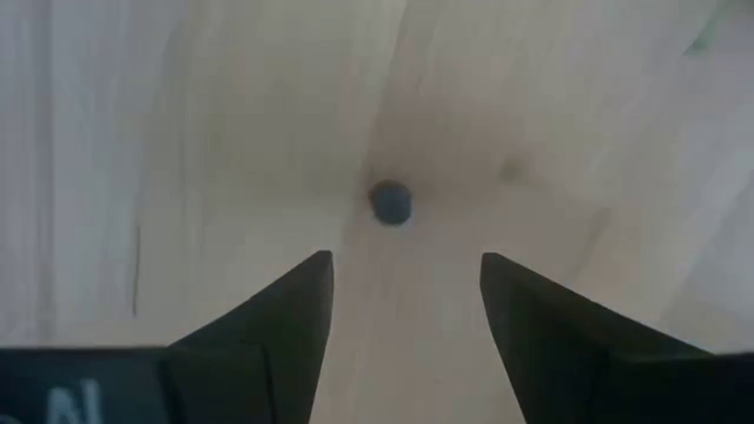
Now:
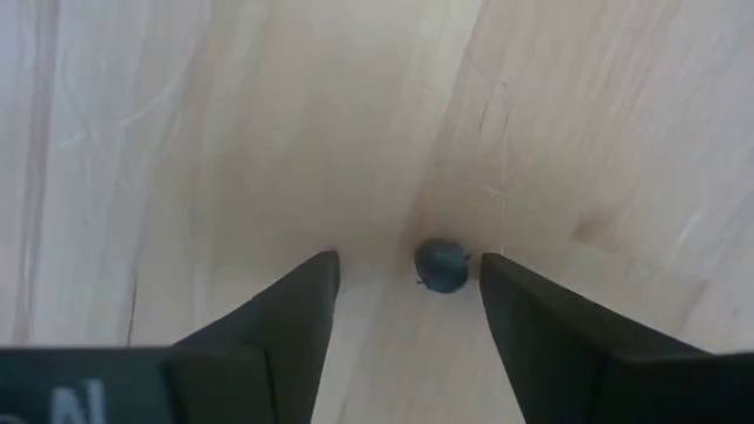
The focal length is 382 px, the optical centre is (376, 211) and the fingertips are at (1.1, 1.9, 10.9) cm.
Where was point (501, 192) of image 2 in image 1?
[437, 138]
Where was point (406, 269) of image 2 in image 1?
[363, 206]
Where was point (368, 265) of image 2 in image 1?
[332, 202]
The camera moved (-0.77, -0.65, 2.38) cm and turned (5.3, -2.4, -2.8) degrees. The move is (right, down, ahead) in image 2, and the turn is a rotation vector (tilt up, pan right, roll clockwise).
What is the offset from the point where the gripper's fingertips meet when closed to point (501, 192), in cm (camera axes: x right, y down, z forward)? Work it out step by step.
Match in image 1: (437, 138)
Lens distortion: small
Without the rotation = (437, 138) rotated by (-5.3, 2.4, 2.8) degrees = (455, 177)
Parallax in x = 455 - 501 = -46 px
Pixels from centre = 455 - 376 = 79 px
Depth = (focal length × move right - pixels from centre × move ahead) / parallax = (382 × (-0.77) - 79 × 2.38) / (-46) = (-294.14 - 188.02) / (-46) = -482.16 / (-46) = 10.5 cm
Right of the camera = (x - centre x) × depth / focal length = (501 - 376) × 10.5 / 382 = 3.4 cm
Down from the camera = (y - centre y) × depth / focal length = (192 - 211) × 10.5 / 382 = -0.5 cm
From the fingertips = (right, down, depth) - fingertips = (3.4, -0.5, 10.5) - (1.1, 1.9, 10.9) = (2.3, -2.4, -0.4) cm
Between the fingers? no
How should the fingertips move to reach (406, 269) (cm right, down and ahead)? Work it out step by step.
Match in image 1: (363, 206)
Lens distortion: small
Without the rotation = (363, 206) rotated by (-5.3, 2.4, 2.8) degrees = (378, 241)
Parallax in x = 378 - 406 = -28 px
Pixels from centre = 378 - 376 = 2 px
Depth = (focal length × move right - pixels from centre × move ahead) / parallax = (382 × (-0.77) - 2 × 2.38) / (-28) = (-294.14 - 4.76) / (-28) = -298.9 / (-28) = 10.7 cm
Right of the camera = (x - centre x) × depth / focal length = (406 - 376) × 10.7 / 382 = 0.8 cm
Down from the camera = (y - centre y) × depth / focal length = (269 - 211) × 10.7 / 382 = 1.6 cm
From the fingertips = (right, down, depth) - fingertips = (0.8, 1.6, 10.7) - (1.1, 1.9, 10.9) = (-0.3, -0.3, -0.2) cm
Between the fingers? yes
